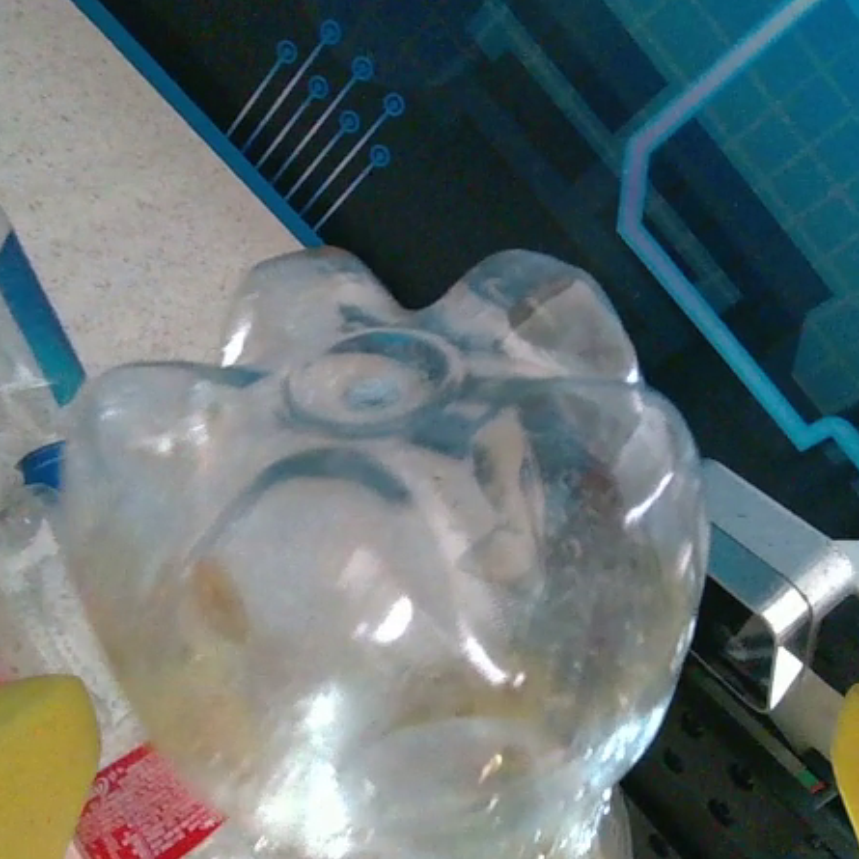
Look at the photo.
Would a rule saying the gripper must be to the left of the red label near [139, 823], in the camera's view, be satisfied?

no

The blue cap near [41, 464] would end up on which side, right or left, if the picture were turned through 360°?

left

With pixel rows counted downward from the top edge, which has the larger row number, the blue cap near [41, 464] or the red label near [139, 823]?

the red label

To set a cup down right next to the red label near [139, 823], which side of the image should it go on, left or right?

left

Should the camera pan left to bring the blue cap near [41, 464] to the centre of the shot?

yes

